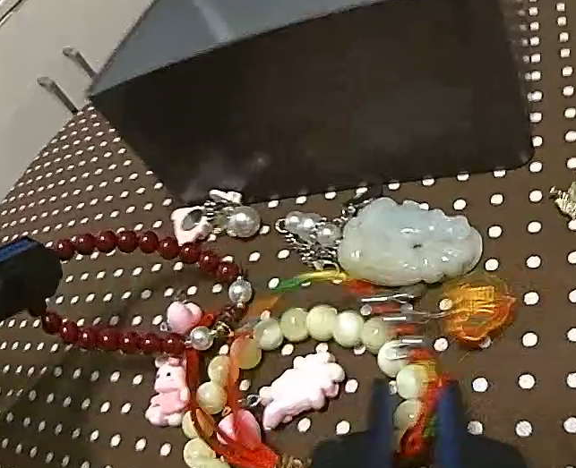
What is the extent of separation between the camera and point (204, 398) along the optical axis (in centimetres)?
15.5

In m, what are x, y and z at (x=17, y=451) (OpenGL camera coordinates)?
(-0.116, -0.085, -0.197)

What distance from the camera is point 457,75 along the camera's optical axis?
142mm

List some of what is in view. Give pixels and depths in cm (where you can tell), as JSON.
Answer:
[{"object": "orange knot", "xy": [482, 309], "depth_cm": 13.3}, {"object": "red beads", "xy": [128, 242]}, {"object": "box", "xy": [325, 107], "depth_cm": 16.5}, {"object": "small gold charm", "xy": [573, 197], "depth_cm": 14.2}, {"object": "pale jade pendant", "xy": [410, 242], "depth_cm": 15.5}, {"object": "cream bead bracelet", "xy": [316, 324]}]

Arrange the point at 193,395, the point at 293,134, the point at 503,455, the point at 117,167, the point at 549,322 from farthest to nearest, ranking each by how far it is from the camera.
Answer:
the point at 117,167
the point at 293,134
the point at 193,395
the point at 549,322
the point at 503,455

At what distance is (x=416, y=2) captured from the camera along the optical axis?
4.99 inches

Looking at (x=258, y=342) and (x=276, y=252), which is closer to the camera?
(x=258, y=342)

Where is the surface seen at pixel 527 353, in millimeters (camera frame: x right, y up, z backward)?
(58, -30, -125)

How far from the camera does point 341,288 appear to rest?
0.167 m

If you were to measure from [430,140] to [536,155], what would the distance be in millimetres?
35

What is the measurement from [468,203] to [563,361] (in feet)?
0.200

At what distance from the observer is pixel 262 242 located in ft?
0.645

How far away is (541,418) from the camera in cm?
11.4

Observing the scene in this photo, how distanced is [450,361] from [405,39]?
85 mm

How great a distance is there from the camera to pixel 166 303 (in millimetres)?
202

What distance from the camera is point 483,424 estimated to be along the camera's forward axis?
0.395ft

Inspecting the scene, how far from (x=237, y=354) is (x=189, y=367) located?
0.059ft

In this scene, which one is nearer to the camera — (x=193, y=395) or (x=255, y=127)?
(x=193, y=395)
